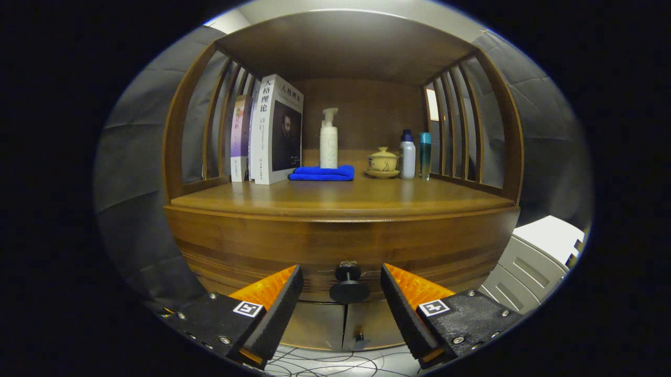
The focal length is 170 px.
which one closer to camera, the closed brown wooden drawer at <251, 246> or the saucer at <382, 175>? The closed brown wooden drawer.
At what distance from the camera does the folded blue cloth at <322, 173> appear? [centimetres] 35.7 cm.
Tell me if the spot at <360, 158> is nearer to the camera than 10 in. No.
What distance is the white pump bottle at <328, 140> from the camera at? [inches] 14.9 in.
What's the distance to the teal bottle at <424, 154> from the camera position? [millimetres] 404 mm.
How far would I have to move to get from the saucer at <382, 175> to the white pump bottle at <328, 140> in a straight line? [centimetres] 15.5 cm.
